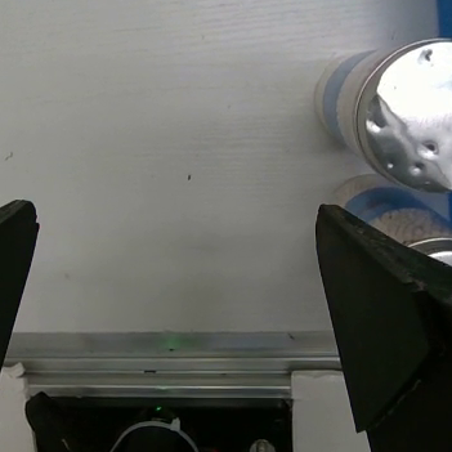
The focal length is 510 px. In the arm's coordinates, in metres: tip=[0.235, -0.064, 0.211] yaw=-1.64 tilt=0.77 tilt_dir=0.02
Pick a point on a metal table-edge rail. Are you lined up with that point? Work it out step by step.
Metal table-edge rail: at (168, 365)
Going straight down, the gripper lands at: (211, 147)
Gap right in the picture ≈ -0.034 m
Gap up in the picture ≈ -0.170 m
Picture right, in the arm's axes = (cos(yaw), sin(yaw)) = (cos(-1.64), sin(-1.64)) = (-0.069, -0.998)
Picture up, in the arm's axes = (-sin(yaw), cos(yaw)) = (0.998, -0.069)
Move = gap right × picture right + gap up × picture up = -0.034 × (-0.069, -0.998) + (-0.170) × (0.998, -0.069) = (-0.167, 0.046) m
Goal = tip + move = (0.235, -0.064) + (-0.167, 0.046) = (0.068, -0.018) m
Distance to move = √((-0.167)² + 0.046²) = 0.173 m
Lined up (within 0.02 m)? 0.173 ≥ 0.02, so no
